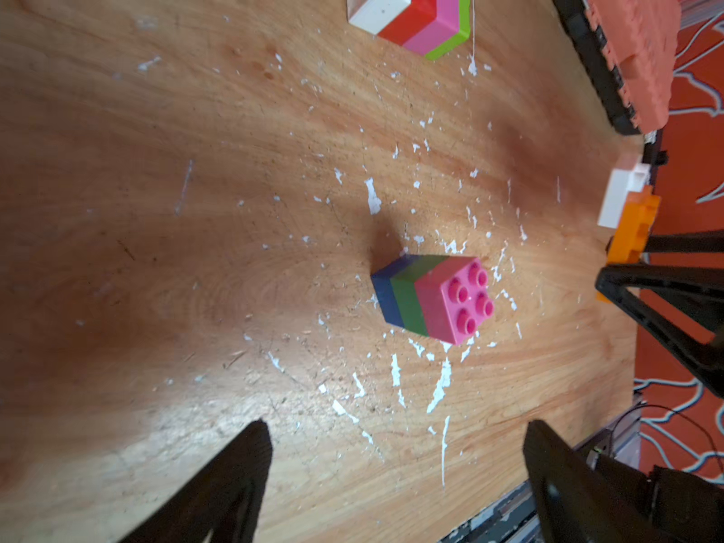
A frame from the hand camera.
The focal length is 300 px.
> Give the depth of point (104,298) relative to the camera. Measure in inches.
Around 5 inches
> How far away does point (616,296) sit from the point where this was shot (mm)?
Around 178 millimeters
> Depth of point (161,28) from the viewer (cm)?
Around 12 centimeters
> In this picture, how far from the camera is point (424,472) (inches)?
Around 9 inches
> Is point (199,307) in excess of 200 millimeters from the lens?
No
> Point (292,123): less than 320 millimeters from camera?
Yes
